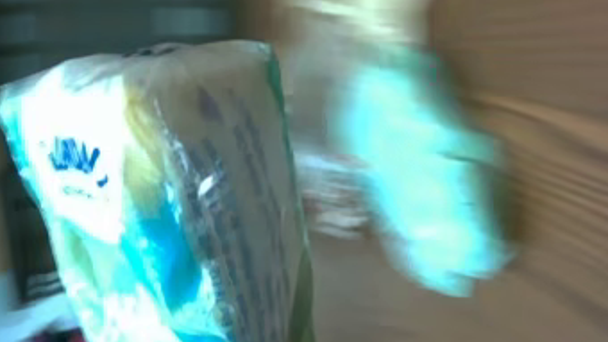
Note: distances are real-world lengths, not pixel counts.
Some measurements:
How much is the distance from the spot at (381, 33) to the spot at (449, 111)? Tell me briefly.
Answer:
Best guess: 0.084 m.
How much is the distance from the spot at (199, 8) to the spot at (354, 185)? Tell me briefly.
Answer:
Best guess: 0.279 m.
How much is the distance from the spot at (428, 0) to the spot at (387, 247)? Tell me briefly.
Answer:
Best guess: 0.165 m.
Estimate how far from the lens the spot at (199, 8) is. Tell me briefly.
Answer:
0.579 m from the camera.
Range to the spot at (387, 247)? Answer in a sentence.
Answer:
The depth is 0.408 m.
Find out if the spot at (381, 33) is farther than 0.7 m from the camera
Answer:
no
